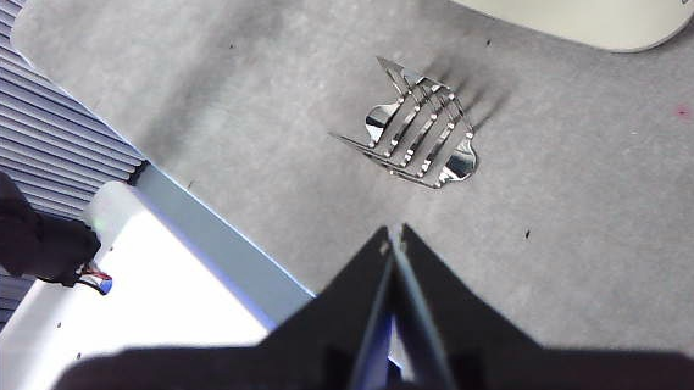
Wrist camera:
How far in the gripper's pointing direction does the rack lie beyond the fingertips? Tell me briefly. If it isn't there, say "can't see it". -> About 333 mm along the axis.
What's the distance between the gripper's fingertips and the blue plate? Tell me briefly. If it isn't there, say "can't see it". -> can't see it
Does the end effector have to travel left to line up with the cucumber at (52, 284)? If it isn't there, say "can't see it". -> can't see it
